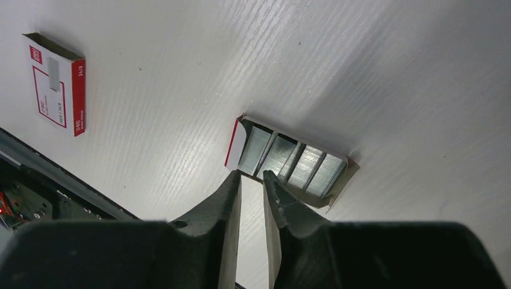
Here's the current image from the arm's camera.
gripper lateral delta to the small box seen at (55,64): left: 133 millimeters
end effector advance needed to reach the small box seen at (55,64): 71 millimeters
